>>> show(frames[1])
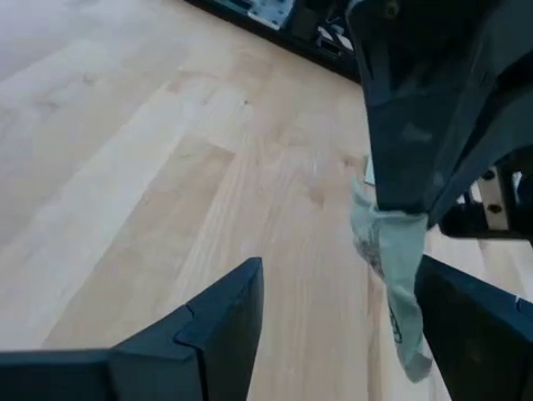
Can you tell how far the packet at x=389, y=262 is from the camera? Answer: 8.7 cm
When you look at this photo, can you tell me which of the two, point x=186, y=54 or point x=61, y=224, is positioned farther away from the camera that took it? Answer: point x=186, y=54
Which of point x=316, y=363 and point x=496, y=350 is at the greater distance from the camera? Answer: point x=316, y=363
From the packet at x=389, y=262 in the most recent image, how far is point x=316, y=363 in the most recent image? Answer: 16.4 cm
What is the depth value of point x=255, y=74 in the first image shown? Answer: 45.7 cm
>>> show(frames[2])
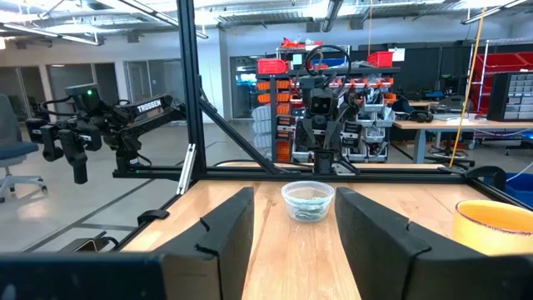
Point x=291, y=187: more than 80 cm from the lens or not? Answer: no
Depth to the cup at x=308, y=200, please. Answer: 49.7 cm
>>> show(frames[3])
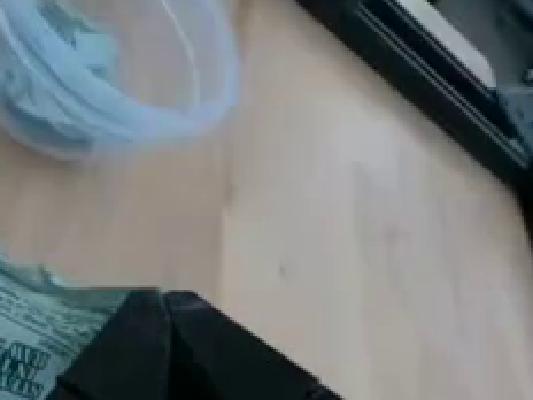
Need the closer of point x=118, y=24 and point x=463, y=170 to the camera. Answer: point x=118, y=24
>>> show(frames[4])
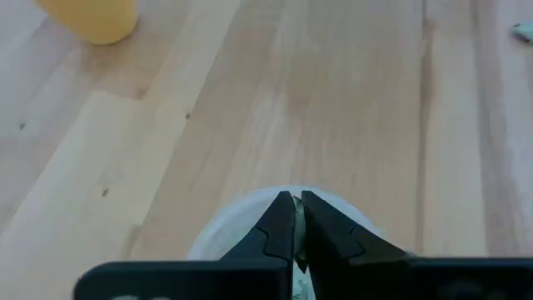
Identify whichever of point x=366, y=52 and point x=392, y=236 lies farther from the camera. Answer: point x=366, y=52
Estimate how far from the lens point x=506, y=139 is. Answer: 21.4 cm
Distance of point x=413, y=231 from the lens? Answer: 18.5 cm
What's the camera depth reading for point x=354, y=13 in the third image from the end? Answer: 479.3 cm
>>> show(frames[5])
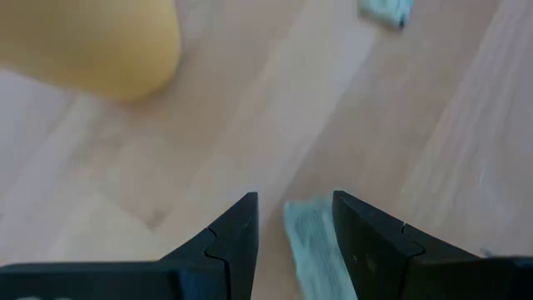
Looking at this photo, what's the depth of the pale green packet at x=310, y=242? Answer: 12.5 cm
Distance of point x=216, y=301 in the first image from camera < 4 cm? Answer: no
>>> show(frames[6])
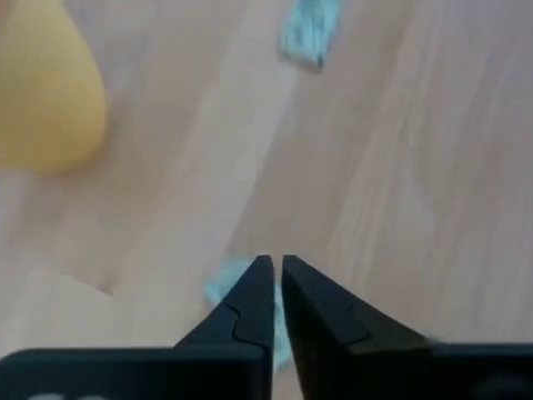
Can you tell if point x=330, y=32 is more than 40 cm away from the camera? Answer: no
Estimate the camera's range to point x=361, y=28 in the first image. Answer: 12.0 cm
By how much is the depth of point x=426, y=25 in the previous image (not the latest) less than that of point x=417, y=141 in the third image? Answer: 39.5 cm
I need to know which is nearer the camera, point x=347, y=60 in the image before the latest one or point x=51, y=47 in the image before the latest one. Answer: point x=51, y=47 in the image before the latest one
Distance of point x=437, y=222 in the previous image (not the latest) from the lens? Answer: 12.0 cm
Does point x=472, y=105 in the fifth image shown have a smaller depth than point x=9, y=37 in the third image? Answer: yes
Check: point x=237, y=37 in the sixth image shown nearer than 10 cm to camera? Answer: no
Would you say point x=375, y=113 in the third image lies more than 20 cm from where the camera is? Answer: yes
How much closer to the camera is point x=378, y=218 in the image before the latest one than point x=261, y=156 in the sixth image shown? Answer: 11.5 cm
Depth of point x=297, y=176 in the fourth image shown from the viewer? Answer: 20.2 cm
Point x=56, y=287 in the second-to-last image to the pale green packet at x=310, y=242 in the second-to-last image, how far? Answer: 10.4 cm
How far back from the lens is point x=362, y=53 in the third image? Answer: 52.9 cm
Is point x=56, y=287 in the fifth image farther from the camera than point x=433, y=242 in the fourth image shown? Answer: no
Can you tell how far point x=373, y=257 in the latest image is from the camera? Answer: 18.0 cm
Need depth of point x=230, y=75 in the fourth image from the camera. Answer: 24.1 cm
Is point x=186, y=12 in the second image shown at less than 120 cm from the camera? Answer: yes
